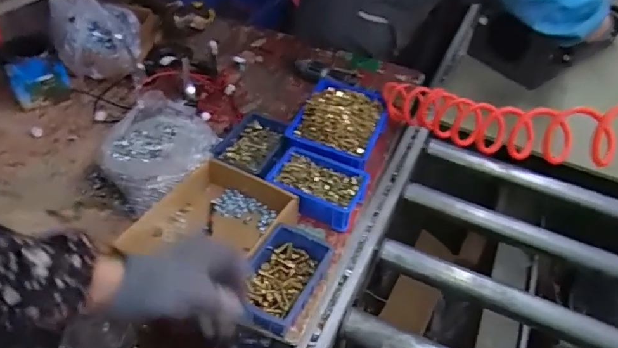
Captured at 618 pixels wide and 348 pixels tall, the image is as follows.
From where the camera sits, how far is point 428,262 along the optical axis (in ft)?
2.523

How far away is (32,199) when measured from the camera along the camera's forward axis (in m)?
0.770

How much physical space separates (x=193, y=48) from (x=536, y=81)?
823mm

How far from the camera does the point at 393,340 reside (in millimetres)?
662

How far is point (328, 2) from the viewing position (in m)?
1.189

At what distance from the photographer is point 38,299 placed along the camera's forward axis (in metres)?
0.369

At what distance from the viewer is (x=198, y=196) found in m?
0.766

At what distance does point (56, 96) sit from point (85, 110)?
0.180ft

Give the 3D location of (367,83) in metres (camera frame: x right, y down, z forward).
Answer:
(0.128, -0.198, 1.032)

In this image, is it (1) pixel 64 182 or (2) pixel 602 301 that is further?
(2) pixel 602 301

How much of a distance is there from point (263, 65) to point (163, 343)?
686 mm

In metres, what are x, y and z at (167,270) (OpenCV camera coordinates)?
(-0.133, 0.091, 0.442)

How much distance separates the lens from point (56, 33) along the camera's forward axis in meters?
0.932

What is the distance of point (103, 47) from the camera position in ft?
3.324

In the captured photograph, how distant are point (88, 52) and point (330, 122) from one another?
1.704ft

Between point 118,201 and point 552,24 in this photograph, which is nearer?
point 118,201

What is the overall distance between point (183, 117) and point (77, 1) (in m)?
0.398

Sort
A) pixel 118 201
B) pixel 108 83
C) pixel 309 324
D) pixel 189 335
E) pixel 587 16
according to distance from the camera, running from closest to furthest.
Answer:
1. pixel 309 324
2. pixel 118 201
3. pixel 587 16
4. pixel 108 83
5. pixel 189 335

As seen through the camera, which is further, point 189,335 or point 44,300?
point 189,335

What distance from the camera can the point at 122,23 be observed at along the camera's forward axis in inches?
39.61

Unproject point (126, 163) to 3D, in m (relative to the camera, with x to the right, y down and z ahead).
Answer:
(-0.291, -0.017, 0.756)

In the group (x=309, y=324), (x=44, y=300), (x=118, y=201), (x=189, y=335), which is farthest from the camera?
(x=189, y=335)

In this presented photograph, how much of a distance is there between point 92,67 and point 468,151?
78.2 cm
